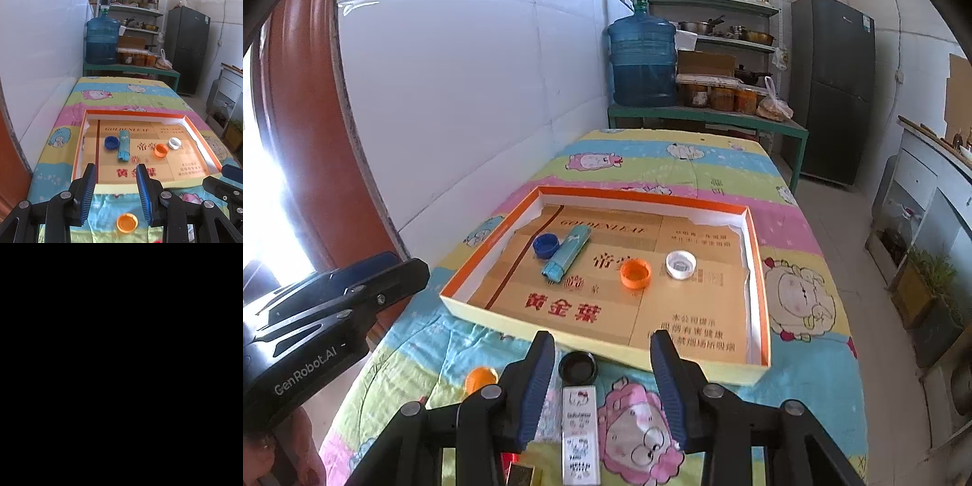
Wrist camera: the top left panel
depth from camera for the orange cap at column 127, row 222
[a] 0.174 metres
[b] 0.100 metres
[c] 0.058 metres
[a]
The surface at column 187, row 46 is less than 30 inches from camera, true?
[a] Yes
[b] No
[b]
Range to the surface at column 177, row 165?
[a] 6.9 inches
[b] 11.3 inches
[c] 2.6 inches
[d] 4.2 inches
[b]
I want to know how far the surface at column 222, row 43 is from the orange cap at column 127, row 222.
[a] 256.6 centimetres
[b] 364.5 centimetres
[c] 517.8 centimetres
[a]
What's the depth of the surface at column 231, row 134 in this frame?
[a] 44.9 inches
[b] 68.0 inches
[a]
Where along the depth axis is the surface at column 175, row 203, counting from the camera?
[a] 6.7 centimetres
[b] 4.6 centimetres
[a]
